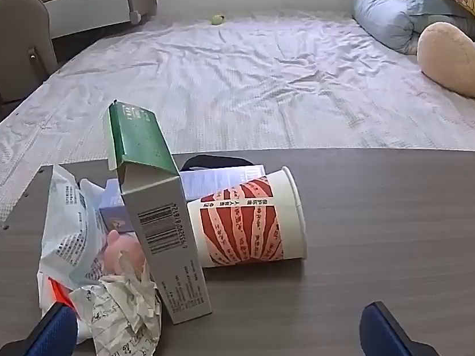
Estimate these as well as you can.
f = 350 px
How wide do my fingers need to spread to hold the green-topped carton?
about 1.2 inches
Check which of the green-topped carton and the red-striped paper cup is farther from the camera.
the red-striped paper cup
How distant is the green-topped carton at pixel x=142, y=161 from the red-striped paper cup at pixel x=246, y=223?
about 3.9 inches
